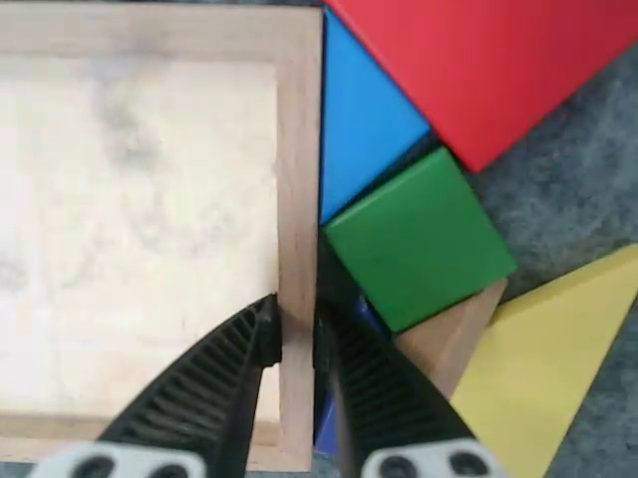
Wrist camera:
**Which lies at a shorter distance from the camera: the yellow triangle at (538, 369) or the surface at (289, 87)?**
The surface at (289, 87).

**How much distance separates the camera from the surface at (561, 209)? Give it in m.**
0.117 meters.

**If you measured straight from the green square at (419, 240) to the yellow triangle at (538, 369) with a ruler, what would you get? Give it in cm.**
5.6 centimeters.

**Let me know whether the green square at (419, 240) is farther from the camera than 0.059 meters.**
Yes.

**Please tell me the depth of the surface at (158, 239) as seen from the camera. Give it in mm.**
131 millimeters.

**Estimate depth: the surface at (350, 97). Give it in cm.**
10.9 centimeters.

